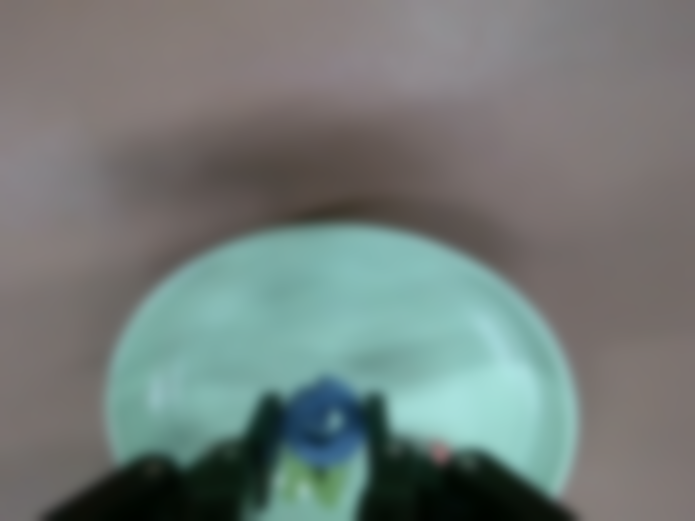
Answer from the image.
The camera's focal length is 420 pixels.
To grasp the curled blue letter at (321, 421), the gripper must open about 0.03 m.
